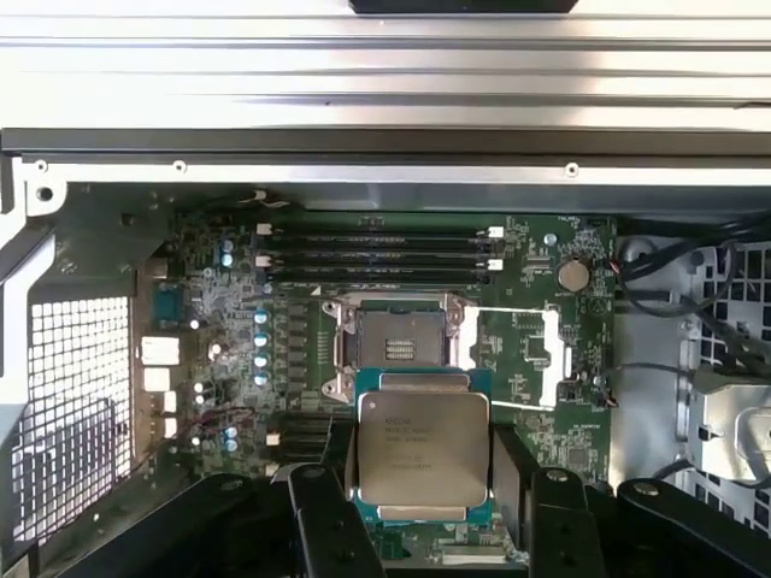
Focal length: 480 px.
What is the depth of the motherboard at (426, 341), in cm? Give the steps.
Real size ≈ 28.3 cm
Endpoints: (188, 337), (610, 345)
Size in the image = √((610 − 188)² + (345 − 337)²) = 422 px
Depth = focal length × real size / size in the image = 480 × 28.3 / 422 = 32.2 cm
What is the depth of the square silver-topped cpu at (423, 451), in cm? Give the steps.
Real size ≈ 3.8 cm
Endpoints: (423, 391), (423, 506)
Size in the image = 506 − 391 = 115 px
Depth = focal length × real size / size in the image = 480 × 3.8 / 115 = 15.9 cm
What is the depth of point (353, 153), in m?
0.168
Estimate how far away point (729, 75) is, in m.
0.327
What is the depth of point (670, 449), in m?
0.336
